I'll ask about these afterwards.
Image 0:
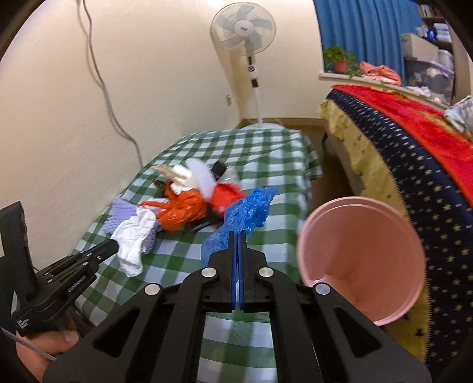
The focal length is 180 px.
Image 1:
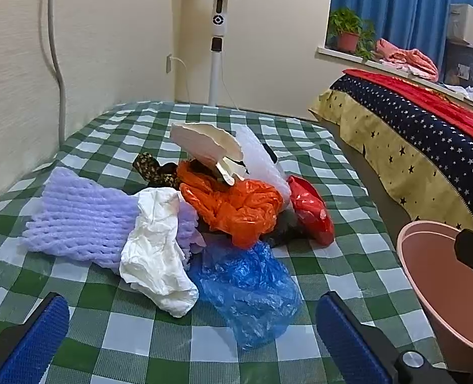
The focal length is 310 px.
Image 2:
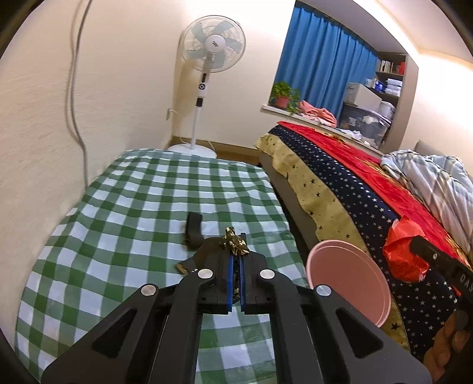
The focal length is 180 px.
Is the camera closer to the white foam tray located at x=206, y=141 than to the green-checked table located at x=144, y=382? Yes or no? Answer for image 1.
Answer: no
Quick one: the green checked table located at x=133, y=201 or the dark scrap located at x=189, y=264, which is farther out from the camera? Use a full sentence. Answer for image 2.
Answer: Measured from the camera, the farther of the dark scrap located at x=189, y=264 and the green checked table located at x=133, y=201 is the green checked table.
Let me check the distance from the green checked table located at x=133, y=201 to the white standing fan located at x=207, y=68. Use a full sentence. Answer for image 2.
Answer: A straight line from the green checked table located at x=133, y=201 to the white standing fan located at x=207, y=68 would be 44.9 inches long.
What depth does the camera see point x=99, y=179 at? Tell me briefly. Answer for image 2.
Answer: The distance between the lens and point x=99, y=179 is 13.6 inches.
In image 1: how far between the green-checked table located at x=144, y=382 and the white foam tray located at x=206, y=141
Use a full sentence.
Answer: Between the green-checked table located at x=144, y=382 and the white foam tray located at x=206, y=141, the distance is 8.4 inches.
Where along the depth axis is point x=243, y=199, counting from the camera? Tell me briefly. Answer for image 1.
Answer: Point x=243, y=199 is at a depth of 11.1 inches.
